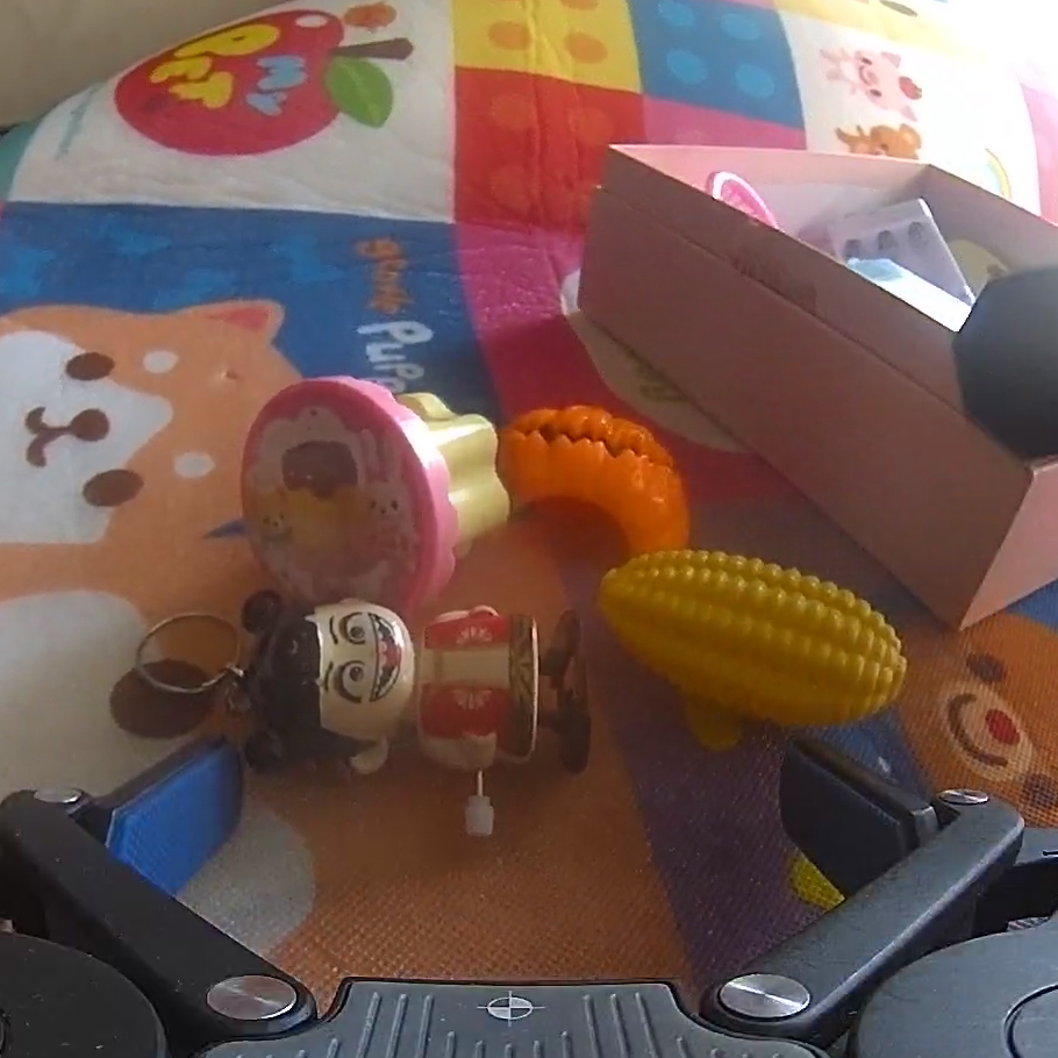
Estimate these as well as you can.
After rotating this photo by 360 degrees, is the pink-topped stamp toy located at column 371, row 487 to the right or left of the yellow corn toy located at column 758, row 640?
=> left
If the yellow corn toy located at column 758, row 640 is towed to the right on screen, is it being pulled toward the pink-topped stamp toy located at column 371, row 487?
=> no
